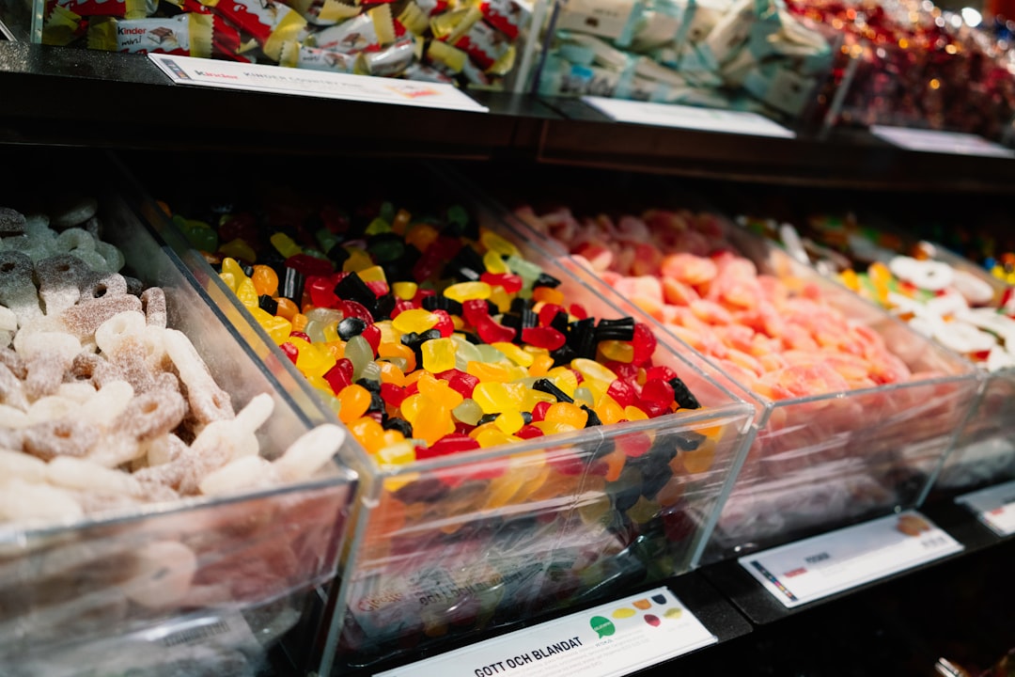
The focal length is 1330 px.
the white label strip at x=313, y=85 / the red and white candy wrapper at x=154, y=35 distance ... 9 centimeters
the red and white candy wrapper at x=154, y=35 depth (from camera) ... 75 centimeters
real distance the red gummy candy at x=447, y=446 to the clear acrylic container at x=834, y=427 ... 27 centimeters
